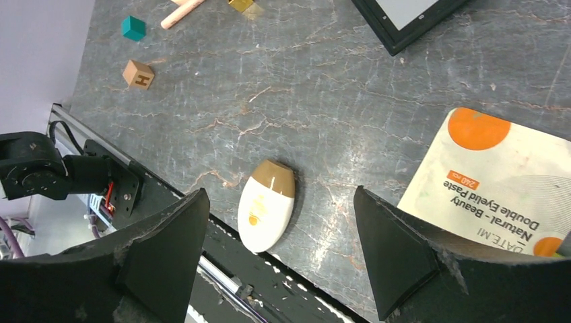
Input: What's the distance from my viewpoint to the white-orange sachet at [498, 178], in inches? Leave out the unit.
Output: 8.2
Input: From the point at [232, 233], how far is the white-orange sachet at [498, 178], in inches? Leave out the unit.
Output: 10.6
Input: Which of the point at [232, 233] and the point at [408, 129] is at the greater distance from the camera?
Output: point at [232, 233]
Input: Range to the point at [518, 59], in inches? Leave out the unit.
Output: 8.2
